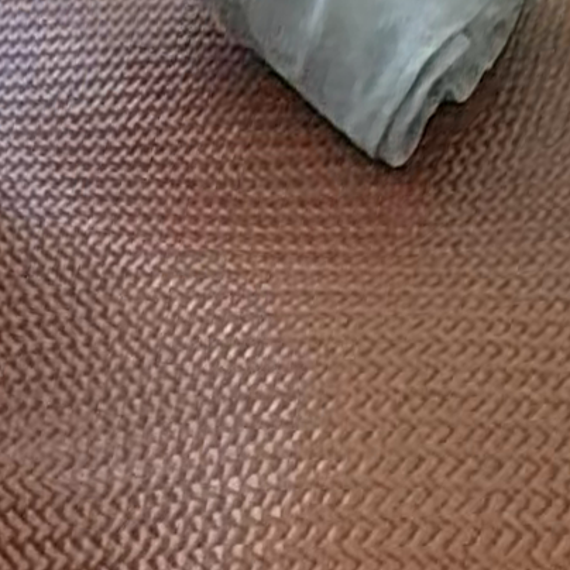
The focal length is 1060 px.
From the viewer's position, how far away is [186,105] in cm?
44.3

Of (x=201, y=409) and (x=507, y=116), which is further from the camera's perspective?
(x=507, y=116)

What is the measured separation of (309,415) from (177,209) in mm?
118

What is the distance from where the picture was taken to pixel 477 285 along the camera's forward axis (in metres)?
0.373

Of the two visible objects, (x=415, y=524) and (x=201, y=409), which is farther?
(x=201, y=409)

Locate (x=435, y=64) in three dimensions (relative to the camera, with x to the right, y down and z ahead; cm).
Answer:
(5.4, -8.0, 39.6)

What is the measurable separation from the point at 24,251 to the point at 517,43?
0.762 ft

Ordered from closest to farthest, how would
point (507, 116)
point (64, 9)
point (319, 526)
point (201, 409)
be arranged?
point (319, 526), point (201, 409), point (507, 116), point (64, 9)

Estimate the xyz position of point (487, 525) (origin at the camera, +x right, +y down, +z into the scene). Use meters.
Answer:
(0.056, 0.067, 0.299)

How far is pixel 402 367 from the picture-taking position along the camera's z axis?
33.6 centimetres

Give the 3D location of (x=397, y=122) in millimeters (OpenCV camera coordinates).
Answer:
(41, -59, 395)

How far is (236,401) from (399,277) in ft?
0.263

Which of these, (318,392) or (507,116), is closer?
(318,392)

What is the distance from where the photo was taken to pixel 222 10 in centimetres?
46.6

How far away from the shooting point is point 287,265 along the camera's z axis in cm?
37.6

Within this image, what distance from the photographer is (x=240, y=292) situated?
36.0 centimetres

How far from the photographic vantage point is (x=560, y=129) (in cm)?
43.9

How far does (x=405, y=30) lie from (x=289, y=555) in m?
0.208

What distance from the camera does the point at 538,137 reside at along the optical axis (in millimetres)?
434

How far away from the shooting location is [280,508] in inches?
11.63

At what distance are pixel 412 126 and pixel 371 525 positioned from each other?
171 mm

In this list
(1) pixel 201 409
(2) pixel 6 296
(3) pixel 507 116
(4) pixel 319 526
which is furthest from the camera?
(3) pixel 507 116

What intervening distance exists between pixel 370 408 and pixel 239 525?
0.057 metres
